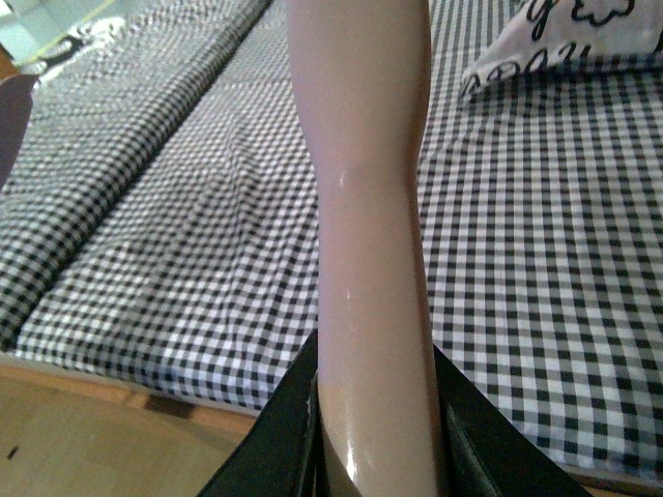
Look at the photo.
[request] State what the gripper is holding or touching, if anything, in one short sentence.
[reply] The gripper is holding a long, smooth pinkish-brown object.
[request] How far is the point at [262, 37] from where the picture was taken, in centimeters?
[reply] 115.9
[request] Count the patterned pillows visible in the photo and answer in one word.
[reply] One
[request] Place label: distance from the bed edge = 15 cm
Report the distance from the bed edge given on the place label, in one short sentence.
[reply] The label gives a distance of 15 cm from the bed edge.
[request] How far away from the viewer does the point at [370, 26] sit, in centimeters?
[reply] 10.2
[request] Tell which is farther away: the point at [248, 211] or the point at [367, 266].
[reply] point at [248, 211]
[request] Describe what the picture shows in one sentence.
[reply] A long, smooth pinkish-brown object stands upright between black gripper fingers in front of a surface covered in black-and-white checked fabric, with part of a patterned pillow at the top right.
